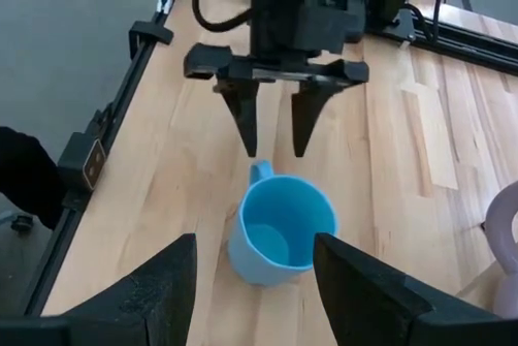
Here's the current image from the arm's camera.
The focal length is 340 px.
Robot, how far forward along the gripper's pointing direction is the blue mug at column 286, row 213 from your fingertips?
21.9 centimetres

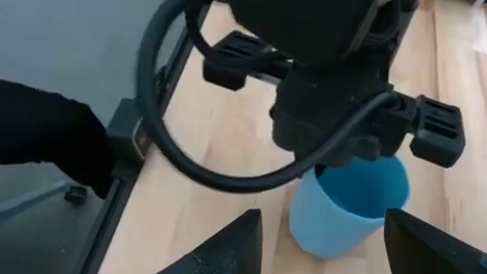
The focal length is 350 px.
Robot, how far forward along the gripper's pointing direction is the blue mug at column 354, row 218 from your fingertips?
13.6 centimetres

